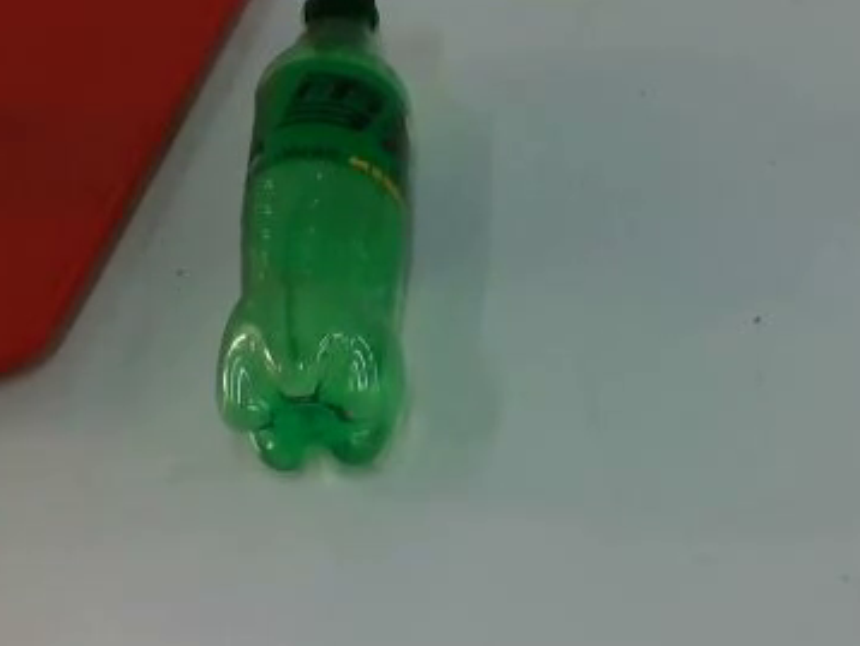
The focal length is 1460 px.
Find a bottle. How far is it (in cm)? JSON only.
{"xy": [311, 371], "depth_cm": 46.0}
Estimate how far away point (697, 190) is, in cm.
57.5
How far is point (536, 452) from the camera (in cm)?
49.5
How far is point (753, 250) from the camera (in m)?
0.552
